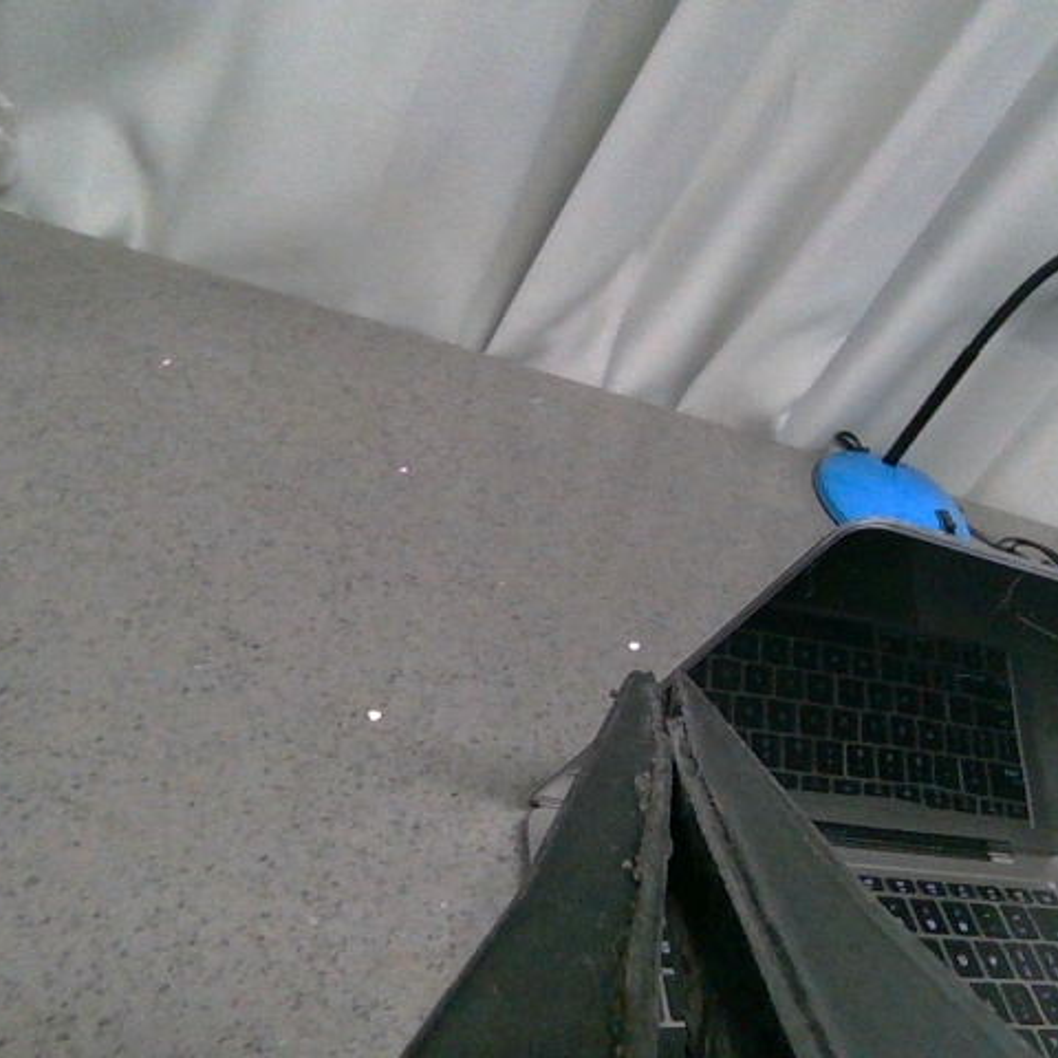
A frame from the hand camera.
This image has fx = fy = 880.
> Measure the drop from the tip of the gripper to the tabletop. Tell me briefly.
The tips are 9.0 inches up.
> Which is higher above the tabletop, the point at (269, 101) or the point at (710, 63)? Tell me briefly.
It's the point at (710, 63).
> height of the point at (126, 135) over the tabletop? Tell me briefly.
Its height is 2.4 inches.
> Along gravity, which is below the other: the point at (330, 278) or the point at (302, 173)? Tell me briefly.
The point at (330, 278) is lower.
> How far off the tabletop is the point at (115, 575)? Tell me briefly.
Its height is 0.0 inches.
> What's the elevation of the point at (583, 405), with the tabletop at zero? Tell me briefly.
Its height is 0.0 inches.
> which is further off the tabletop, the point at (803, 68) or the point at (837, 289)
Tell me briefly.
It's the point at (803, 68).
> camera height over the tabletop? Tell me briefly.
It's 11.7 inches up.
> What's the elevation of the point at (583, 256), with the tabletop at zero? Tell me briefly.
Its height is 3.7 inches.
